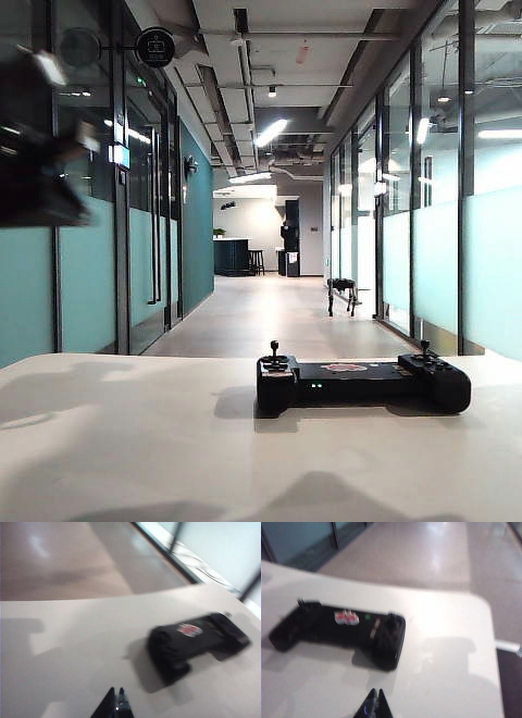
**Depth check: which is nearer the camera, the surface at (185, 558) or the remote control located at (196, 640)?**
the remote control located at (196, 640)

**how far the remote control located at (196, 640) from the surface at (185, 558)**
6.3 feet

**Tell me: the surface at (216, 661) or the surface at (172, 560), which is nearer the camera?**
the surface at (216, 661)

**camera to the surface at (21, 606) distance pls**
1.3 feet

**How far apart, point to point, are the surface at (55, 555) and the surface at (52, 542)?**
0.9 feet

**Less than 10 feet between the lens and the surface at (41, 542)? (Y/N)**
Y

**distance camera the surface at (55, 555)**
6.2 feet

